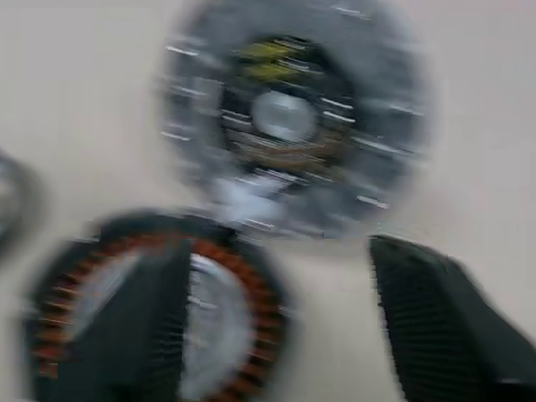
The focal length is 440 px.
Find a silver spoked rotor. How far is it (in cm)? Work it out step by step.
Location: (315, 136)
Opposite edges: (166, 95), (424, 106)
Apparent size = √((424 − 166)² + (106 − 95)²) = 258 px
Actual size ≈ 8.7 cm
Distance from the camera = focal length × actual size ÷ apparent size = 440 × 8.7 ÷ 258 = 14.8 cm
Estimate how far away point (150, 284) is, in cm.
7.6
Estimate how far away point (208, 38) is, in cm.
14.7
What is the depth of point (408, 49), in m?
0.12
